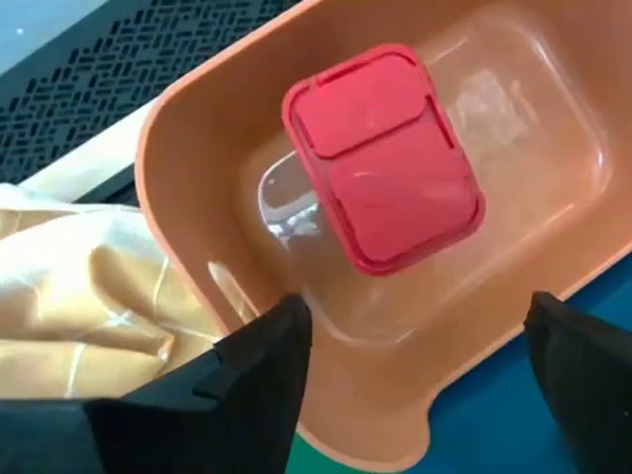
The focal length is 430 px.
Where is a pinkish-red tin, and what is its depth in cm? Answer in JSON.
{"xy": [385, 156], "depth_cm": 12.4}
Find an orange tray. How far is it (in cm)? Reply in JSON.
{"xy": [190, 198], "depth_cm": 13.5}
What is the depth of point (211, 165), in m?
0.155
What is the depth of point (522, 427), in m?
0.225
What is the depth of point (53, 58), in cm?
43.0
